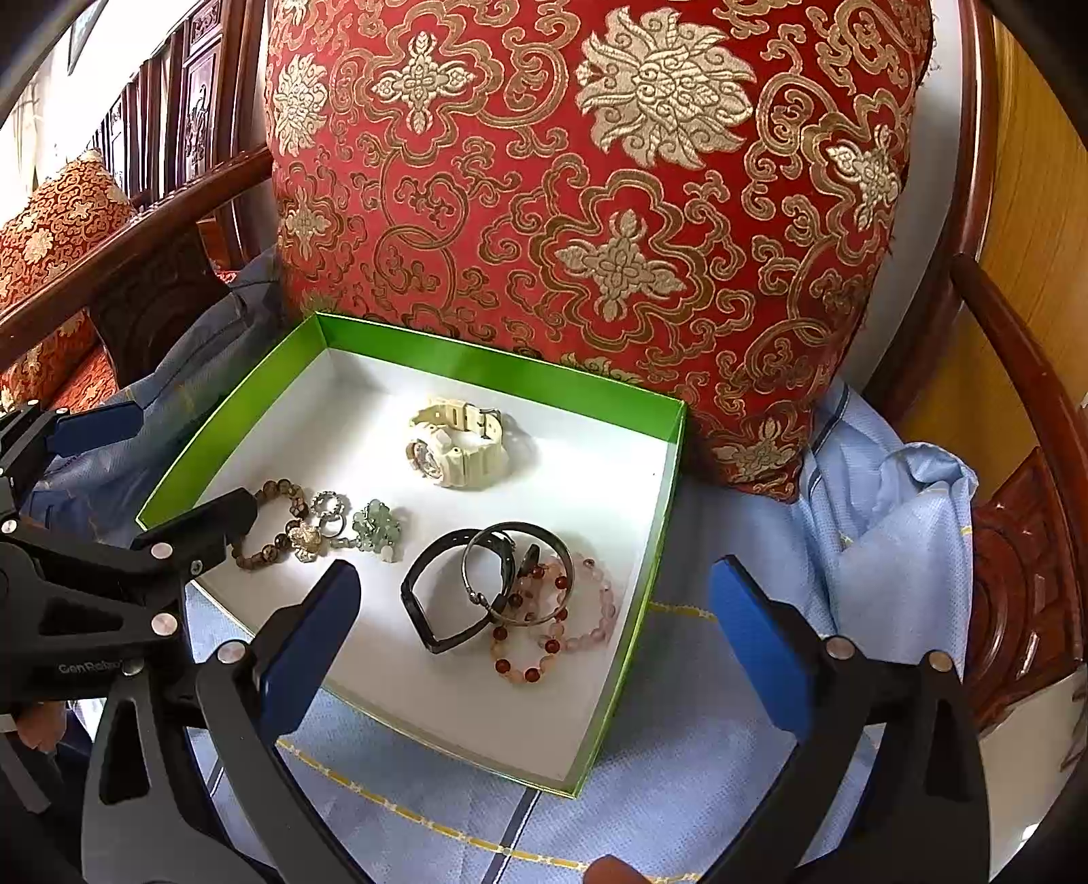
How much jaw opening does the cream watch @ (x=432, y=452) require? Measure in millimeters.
roughly 60 mm
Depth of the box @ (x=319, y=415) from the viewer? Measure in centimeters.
roughly 30.2 cm
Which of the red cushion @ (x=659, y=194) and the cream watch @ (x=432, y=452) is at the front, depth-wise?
the red cushion
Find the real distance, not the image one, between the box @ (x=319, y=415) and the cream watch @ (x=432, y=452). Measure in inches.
roughly 5.2 in
